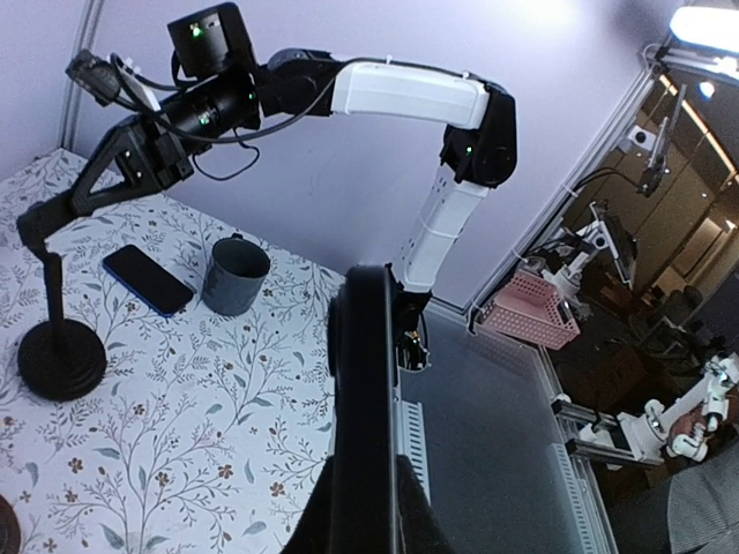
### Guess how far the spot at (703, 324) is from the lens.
263.7 cm

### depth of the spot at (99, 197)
27.8 cm

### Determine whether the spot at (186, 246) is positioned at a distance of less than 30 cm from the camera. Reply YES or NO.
NO

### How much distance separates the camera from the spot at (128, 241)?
57.3 cm

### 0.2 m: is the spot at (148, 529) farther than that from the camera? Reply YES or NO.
YES

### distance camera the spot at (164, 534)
29.5 cm

